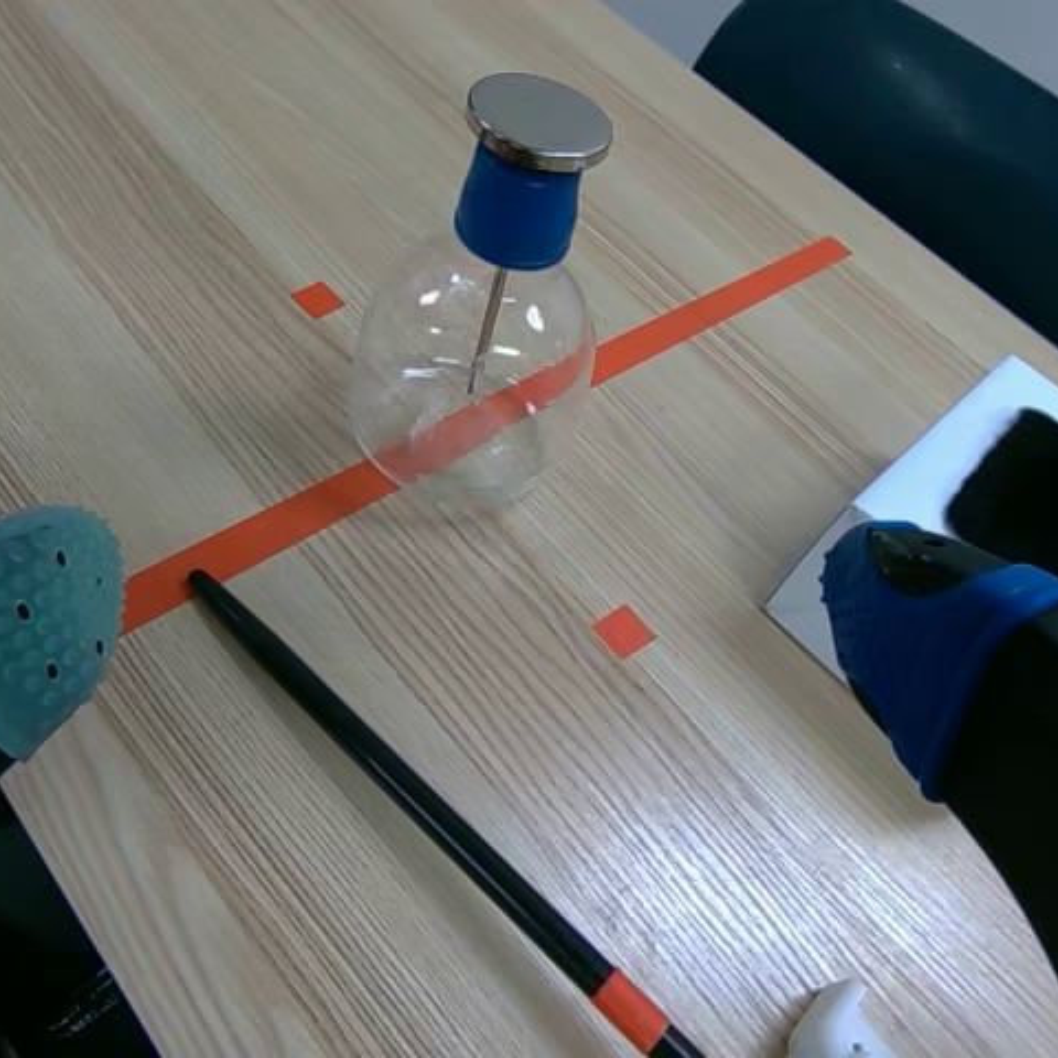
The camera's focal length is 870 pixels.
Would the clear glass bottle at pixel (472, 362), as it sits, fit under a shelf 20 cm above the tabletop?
Yes
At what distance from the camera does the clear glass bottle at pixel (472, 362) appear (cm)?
30.3
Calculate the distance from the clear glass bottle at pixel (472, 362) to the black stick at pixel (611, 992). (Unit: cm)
20.5
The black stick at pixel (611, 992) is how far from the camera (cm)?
24.8
